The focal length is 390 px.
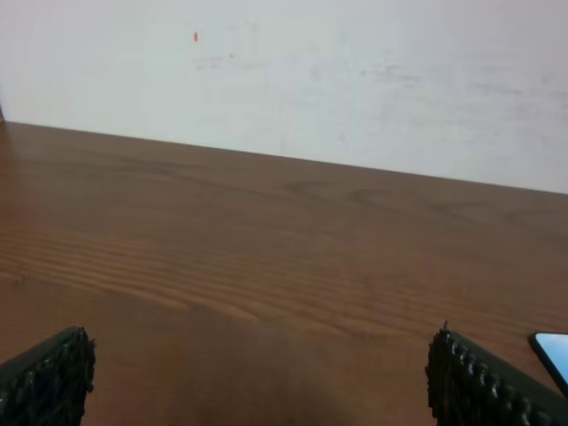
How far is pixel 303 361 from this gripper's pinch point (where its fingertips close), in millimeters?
212

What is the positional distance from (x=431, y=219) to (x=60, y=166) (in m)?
0.504

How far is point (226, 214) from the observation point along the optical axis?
45.8 cm

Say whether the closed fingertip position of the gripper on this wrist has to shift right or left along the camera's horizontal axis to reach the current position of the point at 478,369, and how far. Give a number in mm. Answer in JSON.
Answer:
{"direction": "right", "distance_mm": 43}

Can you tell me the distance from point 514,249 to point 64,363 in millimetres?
489

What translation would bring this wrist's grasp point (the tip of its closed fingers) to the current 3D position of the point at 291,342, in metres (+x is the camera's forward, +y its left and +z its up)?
(0.209, -0.012, -0.069)

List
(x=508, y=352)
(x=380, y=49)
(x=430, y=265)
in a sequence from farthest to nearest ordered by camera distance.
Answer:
1. (x=380, y=49)
2. (x=430, y=265)
3. (x=508, y=352)

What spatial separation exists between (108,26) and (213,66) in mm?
165

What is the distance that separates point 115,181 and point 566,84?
615mm

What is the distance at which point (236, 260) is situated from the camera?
0.385 meters

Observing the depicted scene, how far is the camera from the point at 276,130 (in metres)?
0.601

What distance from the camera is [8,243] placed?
1.212ft

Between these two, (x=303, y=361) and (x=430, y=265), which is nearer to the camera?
(x=303, y=361)

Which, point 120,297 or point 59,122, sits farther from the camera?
point 59,122

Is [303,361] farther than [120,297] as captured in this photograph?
No

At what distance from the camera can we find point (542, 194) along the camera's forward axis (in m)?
0.595

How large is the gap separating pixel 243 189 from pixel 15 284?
279 mm

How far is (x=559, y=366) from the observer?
306mm

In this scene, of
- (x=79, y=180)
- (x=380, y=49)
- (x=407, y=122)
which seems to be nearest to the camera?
(x=79, y=180)

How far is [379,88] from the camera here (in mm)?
555

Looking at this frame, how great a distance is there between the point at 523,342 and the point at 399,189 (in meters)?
0.272

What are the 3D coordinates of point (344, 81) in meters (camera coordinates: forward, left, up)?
(0.555, -0.086, 0.189)

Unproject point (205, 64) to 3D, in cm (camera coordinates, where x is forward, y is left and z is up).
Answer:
(56.2, 11.7, 21.9)

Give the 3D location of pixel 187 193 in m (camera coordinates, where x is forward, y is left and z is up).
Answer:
(0.490, 0.125, 0.025)

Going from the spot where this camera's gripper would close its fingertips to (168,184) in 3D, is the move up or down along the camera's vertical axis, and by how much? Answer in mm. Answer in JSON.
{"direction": "up", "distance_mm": 73}

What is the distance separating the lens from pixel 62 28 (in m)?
0.556

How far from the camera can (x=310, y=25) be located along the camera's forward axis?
20.59 inches
